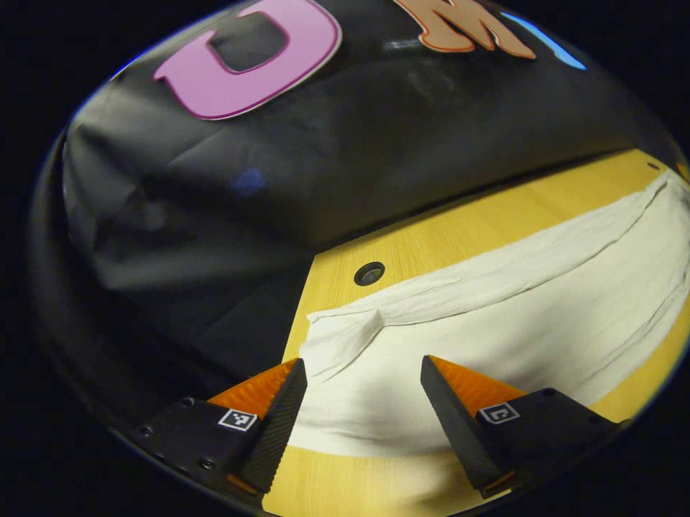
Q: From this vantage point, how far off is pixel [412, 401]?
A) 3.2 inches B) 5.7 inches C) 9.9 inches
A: B)
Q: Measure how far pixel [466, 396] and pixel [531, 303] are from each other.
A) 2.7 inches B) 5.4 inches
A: B)
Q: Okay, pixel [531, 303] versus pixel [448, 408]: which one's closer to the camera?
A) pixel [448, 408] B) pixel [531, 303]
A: A)
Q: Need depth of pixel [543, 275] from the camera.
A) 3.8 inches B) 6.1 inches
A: B)
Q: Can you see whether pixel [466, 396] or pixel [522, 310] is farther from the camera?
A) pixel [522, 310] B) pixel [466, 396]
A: A)
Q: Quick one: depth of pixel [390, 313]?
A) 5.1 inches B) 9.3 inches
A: B)
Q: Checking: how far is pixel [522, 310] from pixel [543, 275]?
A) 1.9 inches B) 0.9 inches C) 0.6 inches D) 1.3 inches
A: A)
